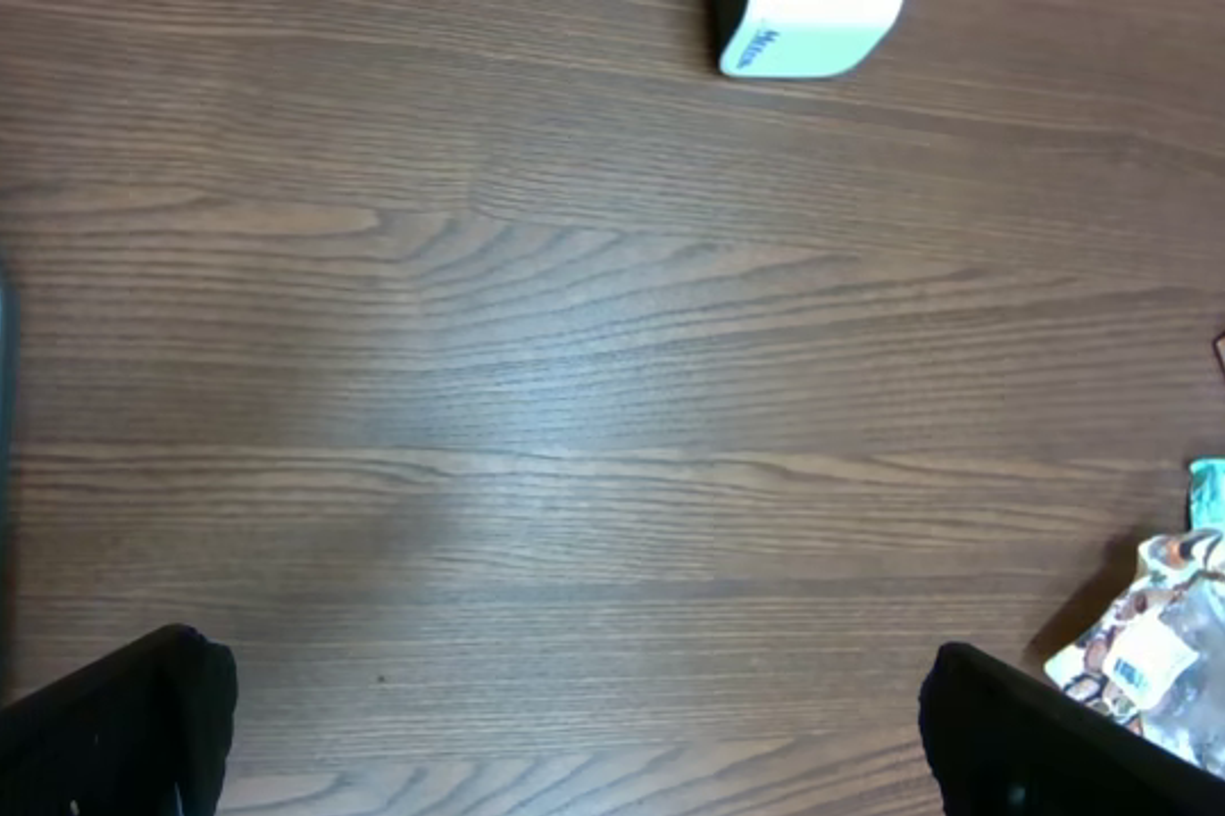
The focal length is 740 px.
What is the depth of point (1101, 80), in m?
0.489
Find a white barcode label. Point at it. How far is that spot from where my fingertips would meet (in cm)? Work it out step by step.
Where the fingertips would meet: pixel (567, 671), depth ≈ 9.5 cm
White barcode label: pixel (1148, 658), depth ≈ 44.6 cm
Forward = object depth - fingertip depth = 44.6 - 9.5 = 35.1 cm
Right of the fingertips ≈ 35.2 cm
Down from the fingertips ≈ 11.8 cm
Straight-line distance = √(forward² + right² + down²) = √(35.1² + 35.2² + 11.8²) = 51.1 cm
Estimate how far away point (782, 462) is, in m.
0.428
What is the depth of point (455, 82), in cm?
39.1
